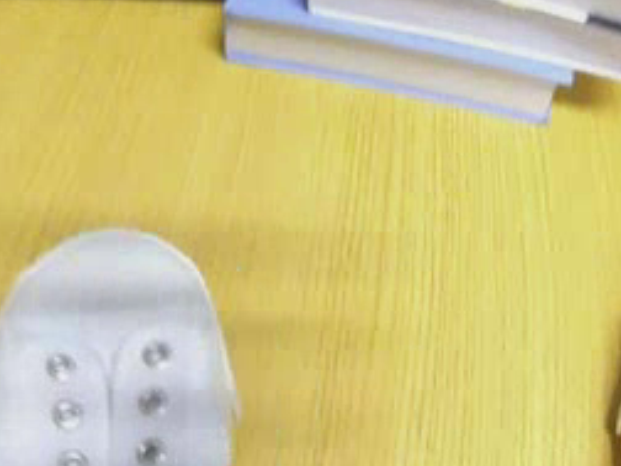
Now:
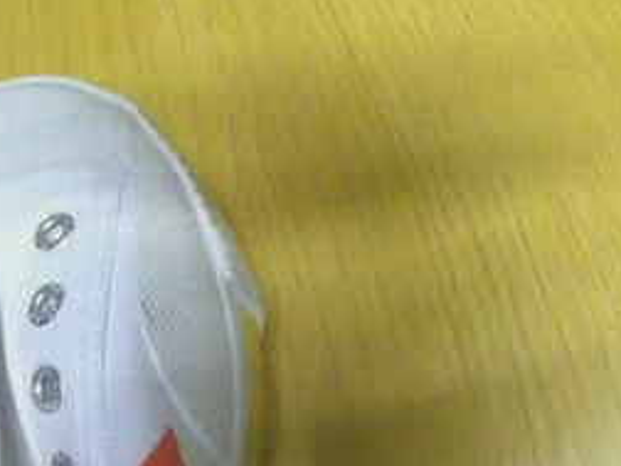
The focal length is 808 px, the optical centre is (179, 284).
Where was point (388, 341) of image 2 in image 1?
out of view
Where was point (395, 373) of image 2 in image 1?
out of view
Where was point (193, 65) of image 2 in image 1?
out of view
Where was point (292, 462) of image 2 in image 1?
out of view
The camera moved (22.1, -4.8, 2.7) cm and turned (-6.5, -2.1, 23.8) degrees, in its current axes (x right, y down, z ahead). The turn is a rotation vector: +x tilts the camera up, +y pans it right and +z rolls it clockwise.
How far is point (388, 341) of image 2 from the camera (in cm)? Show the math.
Same point in image 1: out of view, so can't triangulate
Estimated depth: about 19.7 cm
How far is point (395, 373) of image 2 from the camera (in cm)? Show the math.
Same point in image 1: out of view, so can't triangulate
Estimated depth: about 19.3 cm
